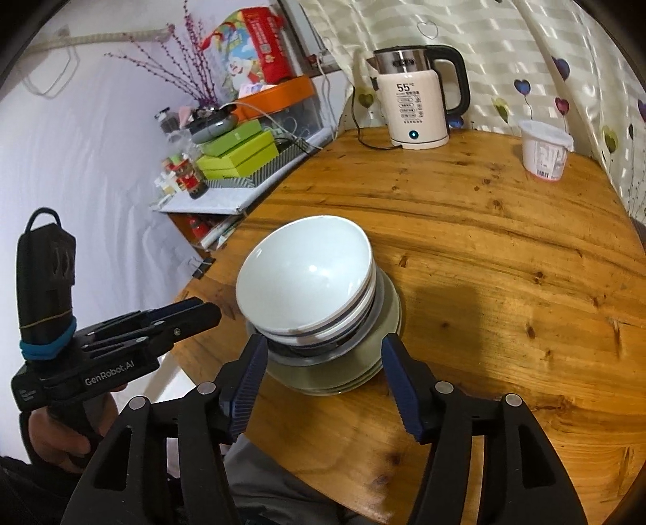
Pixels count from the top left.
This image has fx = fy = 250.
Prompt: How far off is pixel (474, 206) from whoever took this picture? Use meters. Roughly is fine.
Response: about 0.31 m

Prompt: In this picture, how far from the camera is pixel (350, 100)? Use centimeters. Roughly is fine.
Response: about 55 cm

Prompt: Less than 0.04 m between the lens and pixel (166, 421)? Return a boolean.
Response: false

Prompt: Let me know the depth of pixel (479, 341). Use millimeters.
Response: about 194 mm

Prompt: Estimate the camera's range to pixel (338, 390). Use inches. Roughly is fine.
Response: about 8 in

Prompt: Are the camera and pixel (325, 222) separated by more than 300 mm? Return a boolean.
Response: false

